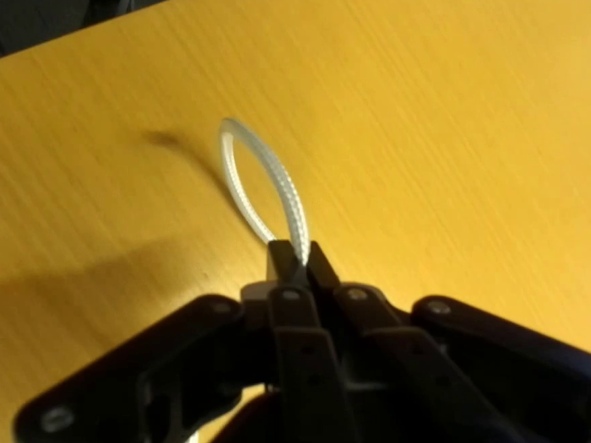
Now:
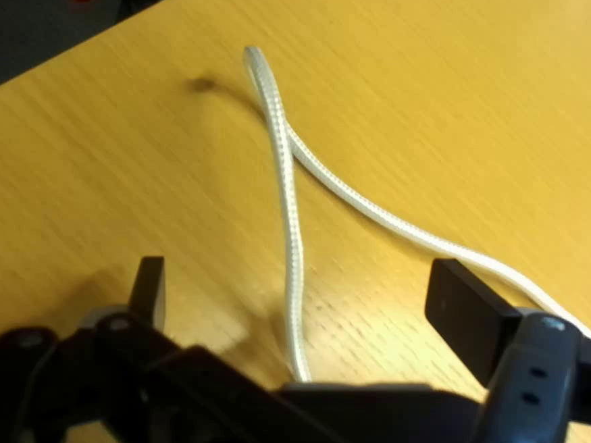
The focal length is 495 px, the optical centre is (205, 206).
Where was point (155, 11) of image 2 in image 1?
[94, 29]
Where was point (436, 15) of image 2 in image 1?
[382, 74]
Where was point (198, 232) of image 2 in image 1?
[86, 254]
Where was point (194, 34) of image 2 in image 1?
[129, 58]
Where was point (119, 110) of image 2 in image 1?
[35, 125]
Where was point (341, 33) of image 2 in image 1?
[279, 79]
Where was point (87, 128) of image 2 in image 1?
out of view
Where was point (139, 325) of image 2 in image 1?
on the gripper
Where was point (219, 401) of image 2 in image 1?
on the gripper
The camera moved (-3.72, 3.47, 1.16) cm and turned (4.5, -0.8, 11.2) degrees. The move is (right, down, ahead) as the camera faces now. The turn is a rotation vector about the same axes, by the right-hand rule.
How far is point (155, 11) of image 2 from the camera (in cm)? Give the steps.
Match in image 1: (94, 29)
Lens distortion: small
With the camera's turn undone = (94, 29) rotated by (-4.5, 0.8, -11.2) degrees = (76, 95)
Shift in y = 95 - 11 = 84 px
Pixels from centre = 95 - 206 = -111 px
Depth = (focal length · move down - pixels from centre · move ahead) / shift = (495 · 3.47 - (-111) · 1.16) / 84 = (1717.65 - (-128.76)) / 84 = 1846.41 / 84 = 22.0 cm
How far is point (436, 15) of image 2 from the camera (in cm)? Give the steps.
Match in image 1: (382, 74)
Lens distortion: small
With the camera's turn undone = (382, 74) rotated by (-4.5, 0.8, -11.2) degrees = (361, 82)
Shift in x = 361 - 436 = -75 px
Pixels from centre = 361 - 205 = 156 px
Depth = (focal length · move right - pixels from centre · move ahead) / shift = (495 · (-3.72) - 156 · 1.16) / (-75) = (-1841.4 - 180.96) / (-75) = -2022.36 / (-75) = 27.0 cm
